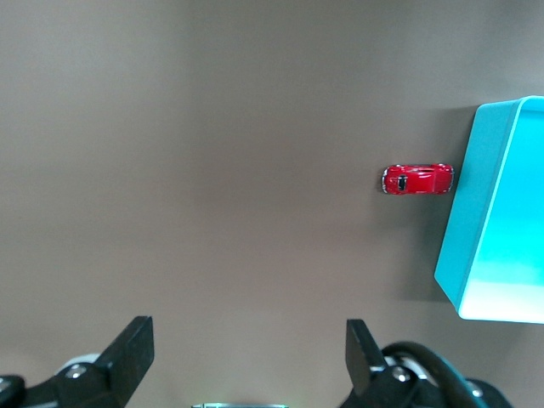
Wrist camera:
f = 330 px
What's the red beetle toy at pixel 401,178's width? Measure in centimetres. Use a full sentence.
The span of the red beetle toy at pixel 401,178 from edge to edge is 4.4 centimetres.
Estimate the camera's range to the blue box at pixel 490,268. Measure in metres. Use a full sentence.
In this image, the depth of the blue box at pixel 490,268 is roughly 0.579 metres.
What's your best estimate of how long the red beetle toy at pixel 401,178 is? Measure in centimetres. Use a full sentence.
Lengthwise, the red beetle toy at pixel 401,178 comes in at around 11.0 centimetres.
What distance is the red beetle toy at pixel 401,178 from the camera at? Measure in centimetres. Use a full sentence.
The red beetle toy at pixel 401,178 has a depth from the camera of 50.8 centimetres.
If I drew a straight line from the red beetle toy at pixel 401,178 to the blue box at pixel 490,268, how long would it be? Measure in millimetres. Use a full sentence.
As the crow flies, the red beetle toy at pixel 401,178 to the blue box at pixel 490,268 is 251 millimetres.
